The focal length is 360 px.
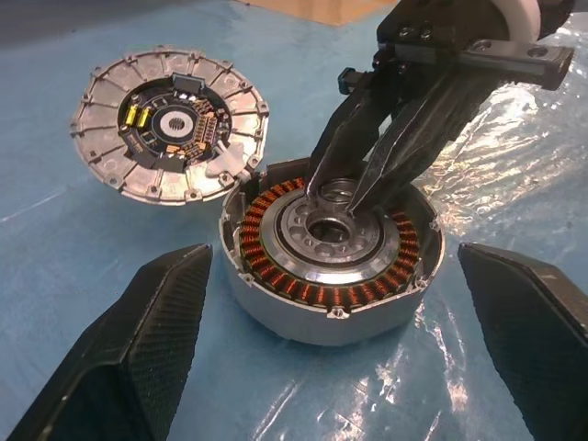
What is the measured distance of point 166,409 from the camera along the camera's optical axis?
0.237 ft

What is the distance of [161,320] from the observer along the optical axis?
0.233 ft

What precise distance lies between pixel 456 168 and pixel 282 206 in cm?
15.0

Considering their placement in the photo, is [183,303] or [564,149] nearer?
[183,303]

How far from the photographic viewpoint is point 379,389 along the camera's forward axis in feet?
0.465

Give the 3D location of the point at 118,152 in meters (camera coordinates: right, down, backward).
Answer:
(-0.079, -0.032, -0.161)

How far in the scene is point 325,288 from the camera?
0.135 meters

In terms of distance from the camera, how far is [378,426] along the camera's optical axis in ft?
0.432

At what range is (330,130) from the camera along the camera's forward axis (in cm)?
16.6

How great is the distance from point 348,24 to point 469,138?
0.967 feet

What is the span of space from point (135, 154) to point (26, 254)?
8.1 centimetres

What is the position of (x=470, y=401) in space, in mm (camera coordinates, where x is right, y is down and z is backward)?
(68, 69, -139)

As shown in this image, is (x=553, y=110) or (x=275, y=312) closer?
(x=275, y=312)

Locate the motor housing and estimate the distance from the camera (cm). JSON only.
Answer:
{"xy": [331, 262], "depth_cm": 14.3}

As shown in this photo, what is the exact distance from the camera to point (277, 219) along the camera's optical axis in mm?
157

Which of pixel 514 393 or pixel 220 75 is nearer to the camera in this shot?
pixel 514 393

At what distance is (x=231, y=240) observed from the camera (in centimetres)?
15.5

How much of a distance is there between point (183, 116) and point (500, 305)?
0.157 metres

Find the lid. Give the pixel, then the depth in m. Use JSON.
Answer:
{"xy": [170, 129], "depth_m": 0.175}
